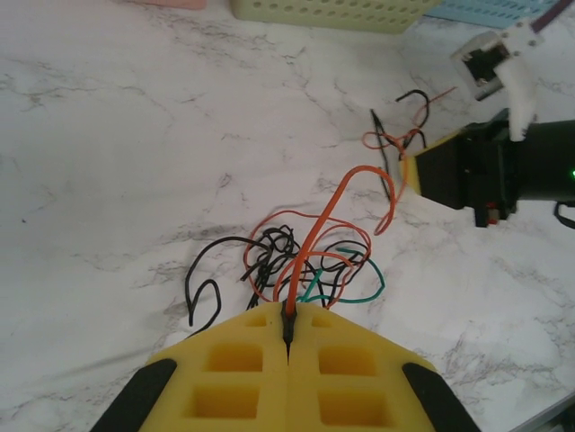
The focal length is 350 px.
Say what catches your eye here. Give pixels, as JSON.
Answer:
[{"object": "bright orange wire", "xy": [323, 212]}]

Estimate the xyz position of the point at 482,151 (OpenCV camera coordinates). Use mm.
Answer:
(142, -46, 250)

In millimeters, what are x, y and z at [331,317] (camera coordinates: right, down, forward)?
(11, 24, 82)

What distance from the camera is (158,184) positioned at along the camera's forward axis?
257 millimetres

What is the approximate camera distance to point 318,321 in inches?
3.21

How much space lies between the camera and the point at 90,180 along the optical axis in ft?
0.789

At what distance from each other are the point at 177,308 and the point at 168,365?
0.631 feet

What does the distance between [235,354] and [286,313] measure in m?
0.016

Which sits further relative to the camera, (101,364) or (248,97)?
(248,97)

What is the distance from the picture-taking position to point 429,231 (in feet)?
1.124

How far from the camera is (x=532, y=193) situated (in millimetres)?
243

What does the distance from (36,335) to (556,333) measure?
0.482 meters

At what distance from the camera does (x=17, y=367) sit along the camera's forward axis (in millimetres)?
205

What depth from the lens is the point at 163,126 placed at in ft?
0.878

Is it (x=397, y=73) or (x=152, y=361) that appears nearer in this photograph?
(x=152, y=361)

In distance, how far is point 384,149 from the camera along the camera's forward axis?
343 mm

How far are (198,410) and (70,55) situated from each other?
0.281 meters

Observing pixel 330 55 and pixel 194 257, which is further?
pixel 330 55
